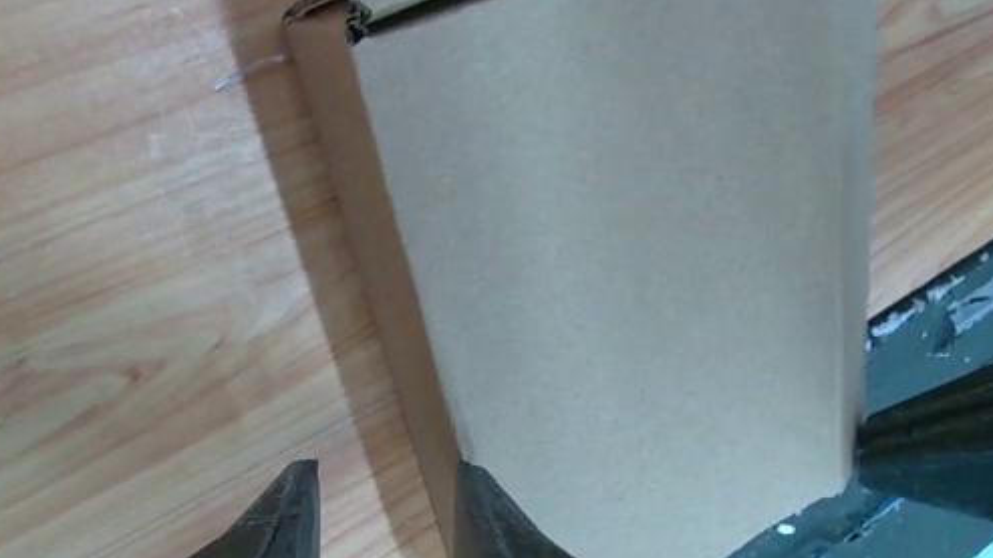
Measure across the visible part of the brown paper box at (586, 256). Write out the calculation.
Physical size ≈ 9.8 cm
Opposite edges: (380, 320), (870, 168)
Size in the image = √((870 − 380)² + (320 − 168)²) = 513 px
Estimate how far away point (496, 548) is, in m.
0.104
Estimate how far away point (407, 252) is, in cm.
13.3
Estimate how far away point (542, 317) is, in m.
0.146
